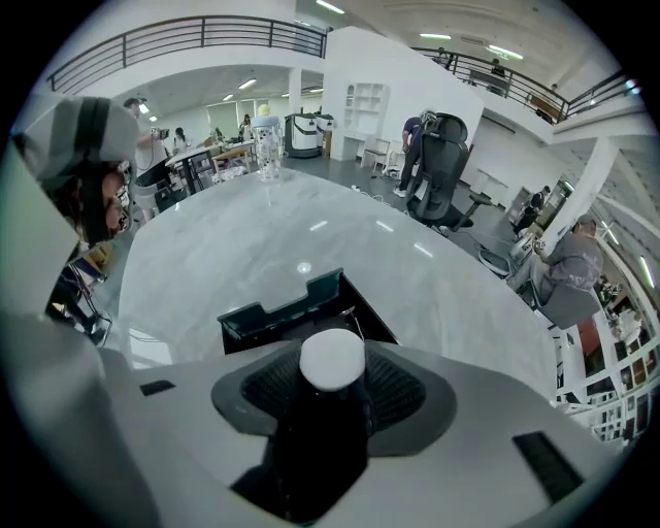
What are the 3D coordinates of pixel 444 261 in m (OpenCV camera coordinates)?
(0.250, -0.009, 0.307)

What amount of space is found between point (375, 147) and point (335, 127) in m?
1.287

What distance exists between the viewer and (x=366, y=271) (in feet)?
0.887

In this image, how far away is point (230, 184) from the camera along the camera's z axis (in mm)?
500

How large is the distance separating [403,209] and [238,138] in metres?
4.882

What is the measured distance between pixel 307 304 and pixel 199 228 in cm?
36.6

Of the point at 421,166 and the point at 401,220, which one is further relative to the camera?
the point at 421,166

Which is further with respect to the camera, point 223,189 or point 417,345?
point 223,189

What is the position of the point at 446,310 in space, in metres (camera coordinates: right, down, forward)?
(0.191, 0.077, 0.226)

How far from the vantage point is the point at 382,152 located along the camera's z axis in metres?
3.131

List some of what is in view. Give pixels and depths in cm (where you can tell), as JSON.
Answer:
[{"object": "open black drawer box", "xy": [284, 309]}, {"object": "white cap", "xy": [333, 360], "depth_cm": 8.8}]

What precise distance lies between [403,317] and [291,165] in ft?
12.728

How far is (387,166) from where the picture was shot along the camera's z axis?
3081mm

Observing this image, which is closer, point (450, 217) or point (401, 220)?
point (401, 220)

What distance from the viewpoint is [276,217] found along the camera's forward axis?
36.1cm

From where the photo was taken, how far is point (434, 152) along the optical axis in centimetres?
88.6

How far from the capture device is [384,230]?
0.356 meters

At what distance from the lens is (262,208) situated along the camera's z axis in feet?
1.262
